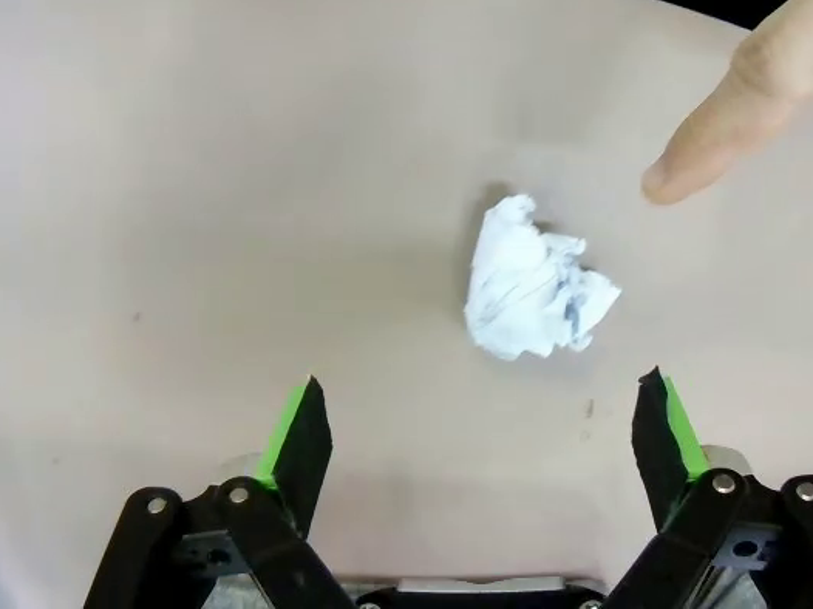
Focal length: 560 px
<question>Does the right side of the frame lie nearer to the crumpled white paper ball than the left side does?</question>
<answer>yes</answer>
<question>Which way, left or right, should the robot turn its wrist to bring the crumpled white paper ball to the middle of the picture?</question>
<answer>right</answer>
